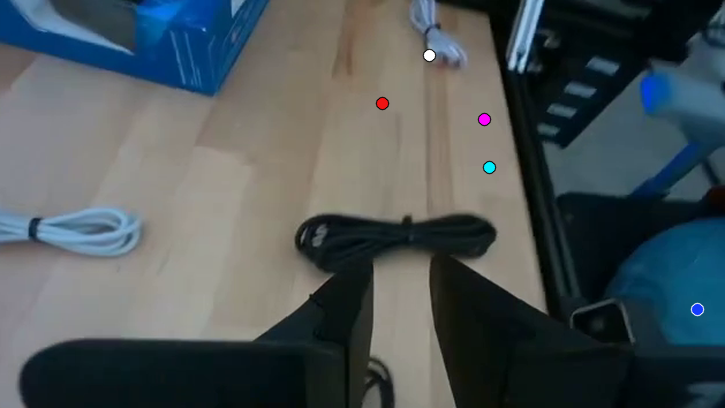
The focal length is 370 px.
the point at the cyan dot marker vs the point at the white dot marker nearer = the point at the cyan dot marker
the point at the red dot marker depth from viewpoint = 38cm
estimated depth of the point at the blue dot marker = 42cm
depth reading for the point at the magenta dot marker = 40cm
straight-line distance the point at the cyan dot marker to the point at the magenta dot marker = 7cm
